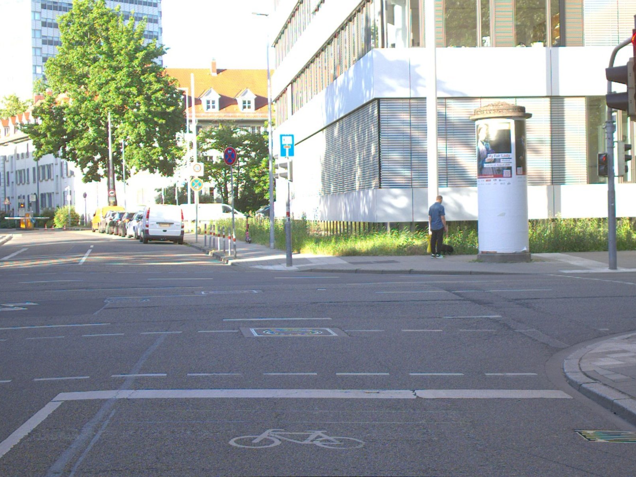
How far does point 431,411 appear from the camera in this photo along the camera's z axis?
1073 cm

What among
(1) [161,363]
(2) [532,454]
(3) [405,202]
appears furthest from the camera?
(3) [405,202]

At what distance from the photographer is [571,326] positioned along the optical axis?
58.0ft

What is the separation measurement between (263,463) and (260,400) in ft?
8.93

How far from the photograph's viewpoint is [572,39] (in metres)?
47.8

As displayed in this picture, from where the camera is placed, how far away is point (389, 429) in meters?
9.81

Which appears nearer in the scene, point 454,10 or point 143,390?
point 143,390

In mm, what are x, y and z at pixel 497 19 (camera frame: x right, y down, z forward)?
(6868, -8334, 52126)

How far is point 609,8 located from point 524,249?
15.1 metres

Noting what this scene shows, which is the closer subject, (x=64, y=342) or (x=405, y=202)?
(x=64, y=342)

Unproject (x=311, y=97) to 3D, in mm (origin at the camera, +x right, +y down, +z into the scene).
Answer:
(-354, -7853, 76627)

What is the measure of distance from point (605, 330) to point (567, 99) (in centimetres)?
3143

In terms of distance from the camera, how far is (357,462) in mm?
8467

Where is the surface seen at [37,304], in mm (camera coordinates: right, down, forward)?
(-4667, 1097, 22727)

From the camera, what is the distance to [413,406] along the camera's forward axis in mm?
10993

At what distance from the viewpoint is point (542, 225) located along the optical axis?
137 feet

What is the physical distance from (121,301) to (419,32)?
26.6m

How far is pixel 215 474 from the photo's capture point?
26.6 feet

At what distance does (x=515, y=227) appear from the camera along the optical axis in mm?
36054

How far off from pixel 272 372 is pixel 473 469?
4897 millimetres

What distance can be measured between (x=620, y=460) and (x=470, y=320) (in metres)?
9.76

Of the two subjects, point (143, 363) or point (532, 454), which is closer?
point (532, 454)

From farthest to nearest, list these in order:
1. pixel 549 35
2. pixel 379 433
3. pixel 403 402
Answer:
1. pixel 549 35
2. pixel 403 402
3. pixel 379 433
